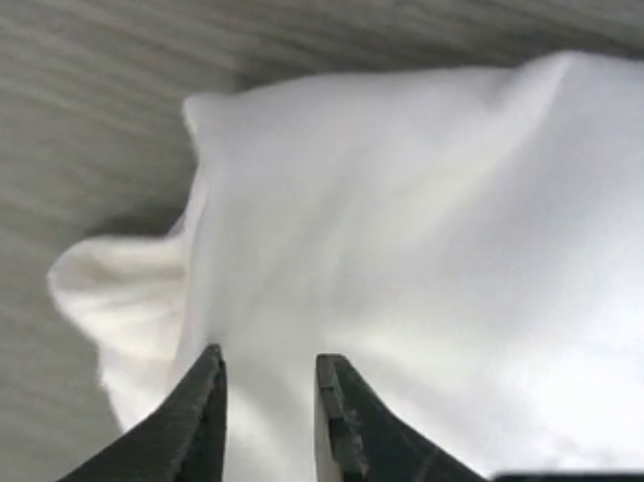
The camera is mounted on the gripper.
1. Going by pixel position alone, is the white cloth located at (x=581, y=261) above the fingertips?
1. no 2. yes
2
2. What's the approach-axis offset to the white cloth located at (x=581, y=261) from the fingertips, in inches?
0.5 inches
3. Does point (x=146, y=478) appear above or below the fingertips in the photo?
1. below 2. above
1
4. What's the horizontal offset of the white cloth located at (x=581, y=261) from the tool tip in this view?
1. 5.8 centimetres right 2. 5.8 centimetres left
1
